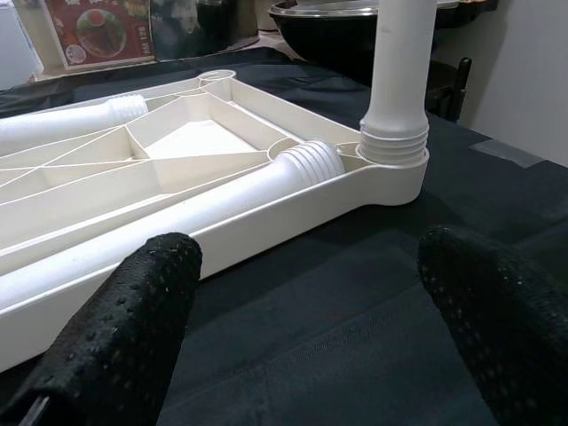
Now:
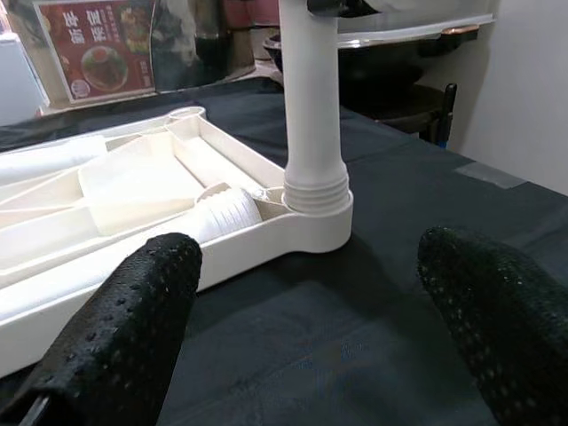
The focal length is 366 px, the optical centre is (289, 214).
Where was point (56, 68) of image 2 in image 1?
[50, 31]
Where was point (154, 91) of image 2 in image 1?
[154, 60]
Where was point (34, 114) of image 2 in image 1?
[27, 80]
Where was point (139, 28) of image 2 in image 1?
out of view
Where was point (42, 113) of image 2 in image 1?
[35, 79]
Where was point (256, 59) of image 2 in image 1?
[260, 30]
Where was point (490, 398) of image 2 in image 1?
on the gripper
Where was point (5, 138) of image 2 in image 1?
[9, 103]
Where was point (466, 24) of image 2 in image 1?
out of view
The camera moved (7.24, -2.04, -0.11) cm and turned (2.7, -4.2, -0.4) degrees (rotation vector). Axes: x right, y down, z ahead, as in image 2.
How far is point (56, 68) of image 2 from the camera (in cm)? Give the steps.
In image 1: (50, 31)
Lens distortion: small
Without the rotation = (50, 31) rotated by (-2.7, 4.2, 0.4) degrees = (92, 58)
Shift in x = 92 - 56 = 36 px
Pixels from centre = 92 - 289 = -197 px
Depth = (focal length × move right - pixels from centre × move ahead) / shift = (366 × 7.24 - (-197) × (-0.11)) / 36 = (2649.84 - 21.67) / 36 = 2628.17 / 36 = 73.0 cm
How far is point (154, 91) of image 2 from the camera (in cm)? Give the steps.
In image 1: (154, 60)
Lens distortion: small
Without the rotation = (154, 60) rotated by (-2.7, 4.2, 0.4) degrees = (187, 82)
Shift in x = 187 - 154 = 33 px
Pixels from centre = 187 - 289 = -102 px
Depth = (focal length × move right - pixels from centre × move ahead) / shift = (366 × 7.24 - (-102) × (-0.11)) / 33 = (2649.84 - 11.22) / 33 = 2638.62 / 33 = 80.0 cm
